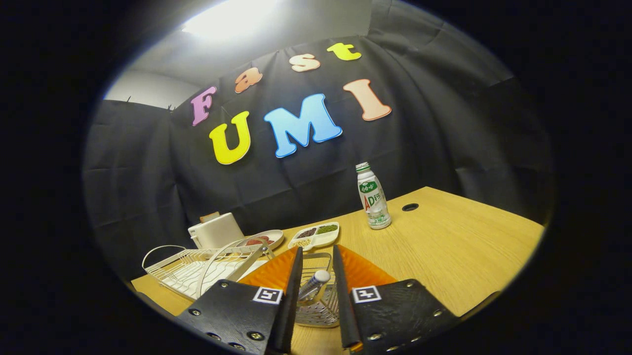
1. Work out how far pixel (x=248, y=91) is from the camera's viewpoint. (Unit: cm)
75.2 cm.
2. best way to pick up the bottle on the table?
Grip it around the body, keep it upright.
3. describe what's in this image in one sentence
A fisheye view from a gripper over a wooden table with a white bottle, a divided dish, a wire rack and a wire basket, in front of a black curtain with colourful letters on it.
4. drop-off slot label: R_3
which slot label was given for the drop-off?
R_3
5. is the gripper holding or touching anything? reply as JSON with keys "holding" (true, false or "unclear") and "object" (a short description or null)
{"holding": "unclear", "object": "small item with a rounded white end, seen between the fingers"}
6. How far back from the lens is the wooden tabletop @ (x=444, y=237) (cm)?
21.5 cm.
